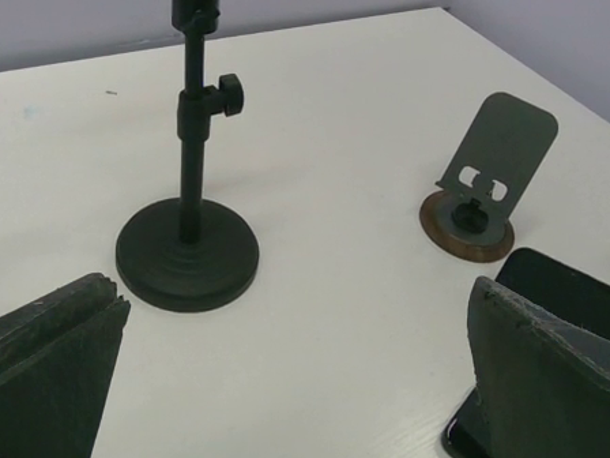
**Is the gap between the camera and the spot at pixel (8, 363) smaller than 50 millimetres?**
No

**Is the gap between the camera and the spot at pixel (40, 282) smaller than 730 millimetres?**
Yes

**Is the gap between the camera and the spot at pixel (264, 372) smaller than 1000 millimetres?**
Yes

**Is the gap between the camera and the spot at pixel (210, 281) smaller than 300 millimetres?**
No

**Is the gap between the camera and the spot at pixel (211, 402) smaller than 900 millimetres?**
Yes

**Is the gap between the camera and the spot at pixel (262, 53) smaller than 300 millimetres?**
No

